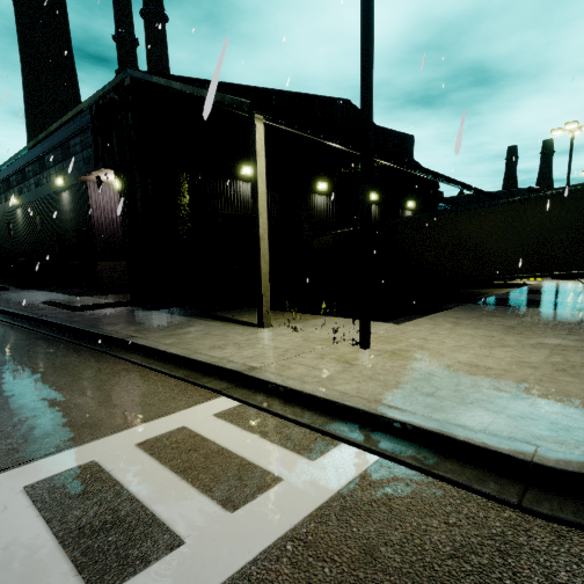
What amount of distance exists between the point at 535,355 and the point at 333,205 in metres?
15.8

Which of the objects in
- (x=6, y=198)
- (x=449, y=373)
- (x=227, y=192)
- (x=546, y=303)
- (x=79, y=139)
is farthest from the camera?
(x=6, y=198)

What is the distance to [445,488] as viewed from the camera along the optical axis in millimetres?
3217

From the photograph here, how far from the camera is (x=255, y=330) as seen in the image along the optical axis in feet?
31.5

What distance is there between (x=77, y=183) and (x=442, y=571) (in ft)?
65.6

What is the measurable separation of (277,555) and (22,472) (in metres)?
2.98

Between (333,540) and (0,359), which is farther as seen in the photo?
(0,359)

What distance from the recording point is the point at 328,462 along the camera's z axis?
3.76 metres

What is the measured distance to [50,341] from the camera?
33.9ft

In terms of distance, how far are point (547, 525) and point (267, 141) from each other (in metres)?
17.4

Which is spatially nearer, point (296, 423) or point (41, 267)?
point (296, 423)

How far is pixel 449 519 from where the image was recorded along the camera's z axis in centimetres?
281

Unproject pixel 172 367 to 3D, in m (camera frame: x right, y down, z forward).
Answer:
(-2.26, 1.49, 7.21)

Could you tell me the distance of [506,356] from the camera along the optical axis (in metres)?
6.53

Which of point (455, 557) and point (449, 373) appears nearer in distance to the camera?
point (455, 557)

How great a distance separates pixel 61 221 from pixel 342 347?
18182mm

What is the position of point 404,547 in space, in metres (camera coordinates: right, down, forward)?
(0.85, 1.92, 2.56)

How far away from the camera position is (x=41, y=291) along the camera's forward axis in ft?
76.5

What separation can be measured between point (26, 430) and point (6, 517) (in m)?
1.93

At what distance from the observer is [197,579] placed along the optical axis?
95.4 inches

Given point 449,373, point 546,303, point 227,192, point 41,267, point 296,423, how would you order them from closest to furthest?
point 296,423, point 449,373, point 546,303, point 227,192, point 41,267

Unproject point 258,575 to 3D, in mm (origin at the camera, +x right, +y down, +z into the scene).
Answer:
(-222, 1958, 2421)

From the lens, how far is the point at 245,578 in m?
2.40
